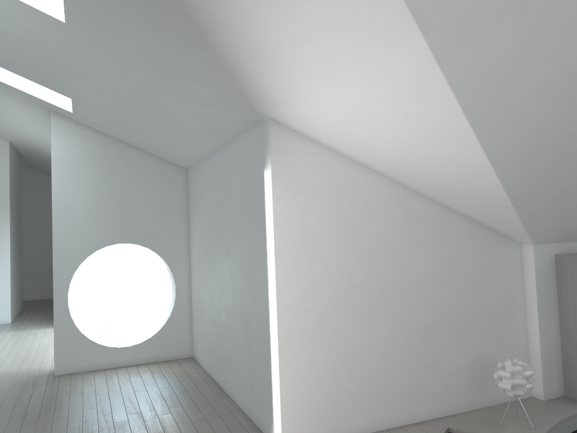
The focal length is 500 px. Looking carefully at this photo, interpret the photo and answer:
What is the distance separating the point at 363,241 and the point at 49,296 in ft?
42.1

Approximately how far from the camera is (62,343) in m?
6.33

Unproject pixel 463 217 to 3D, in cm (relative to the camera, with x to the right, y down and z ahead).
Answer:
(164, 15, 467)

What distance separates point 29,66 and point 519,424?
5.58 metres

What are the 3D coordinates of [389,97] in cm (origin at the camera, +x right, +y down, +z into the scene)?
(61, -62, 299)

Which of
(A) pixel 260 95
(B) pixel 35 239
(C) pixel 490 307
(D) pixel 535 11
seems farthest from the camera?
(B) pixel 35 239

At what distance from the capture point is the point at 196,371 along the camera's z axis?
20.4ft

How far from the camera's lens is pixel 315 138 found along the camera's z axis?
4.09m

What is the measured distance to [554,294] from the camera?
4868 millimetres

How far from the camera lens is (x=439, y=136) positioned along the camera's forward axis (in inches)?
128

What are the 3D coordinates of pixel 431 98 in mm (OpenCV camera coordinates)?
(810, -582, 2834)

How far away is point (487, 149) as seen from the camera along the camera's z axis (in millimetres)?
3237

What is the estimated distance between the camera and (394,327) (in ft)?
14.1

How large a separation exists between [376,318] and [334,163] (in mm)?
1356

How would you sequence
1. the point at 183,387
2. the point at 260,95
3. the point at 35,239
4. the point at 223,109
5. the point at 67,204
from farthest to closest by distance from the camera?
the point at 35,239, the point at 67,204, the point at 183,387, the point at 223,109, the point at 260,95

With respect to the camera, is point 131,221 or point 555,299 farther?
point 131,221

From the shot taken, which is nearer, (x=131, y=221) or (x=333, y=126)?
(x=333, y=126)

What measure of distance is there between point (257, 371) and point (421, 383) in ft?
4.74

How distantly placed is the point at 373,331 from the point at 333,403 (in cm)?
66

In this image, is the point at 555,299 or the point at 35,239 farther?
the point at 35,239

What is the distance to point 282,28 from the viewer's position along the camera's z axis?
266cm

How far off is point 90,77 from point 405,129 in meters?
2.97

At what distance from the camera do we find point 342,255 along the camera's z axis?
4.16 m
